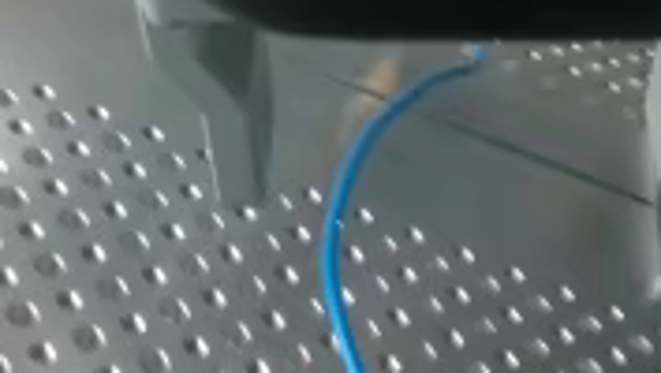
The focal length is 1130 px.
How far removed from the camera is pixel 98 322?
1.124ft

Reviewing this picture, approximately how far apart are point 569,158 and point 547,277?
0.074 metres

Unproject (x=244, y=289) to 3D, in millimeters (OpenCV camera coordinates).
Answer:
(-28, 33, 372)

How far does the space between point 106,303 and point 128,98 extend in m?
0.093

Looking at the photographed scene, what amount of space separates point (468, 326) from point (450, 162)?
8.0 cm

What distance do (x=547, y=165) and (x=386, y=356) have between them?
0.134 m

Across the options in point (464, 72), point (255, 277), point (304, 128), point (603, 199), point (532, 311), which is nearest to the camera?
point (255, 277)

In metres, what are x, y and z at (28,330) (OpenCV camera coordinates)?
(-0.087, 0.041, 0.334)

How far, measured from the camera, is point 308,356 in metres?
0.361

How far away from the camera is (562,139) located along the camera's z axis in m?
0.478

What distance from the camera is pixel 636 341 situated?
0.412m

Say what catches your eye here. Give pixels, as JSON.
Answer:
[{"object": "blue cable", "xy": [334, 259]}]

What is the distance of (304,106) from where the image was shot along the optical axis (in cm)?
44.0

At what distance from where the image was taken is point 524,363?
0.385 m

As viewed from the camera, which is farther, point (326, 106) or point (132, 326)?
point (326, 106)

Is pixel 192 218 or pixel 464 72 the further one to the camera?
pixel 464 72

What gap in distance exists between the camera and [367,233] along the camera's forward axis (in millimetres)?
404

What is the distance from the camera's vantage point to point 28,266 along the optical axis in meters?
0.349
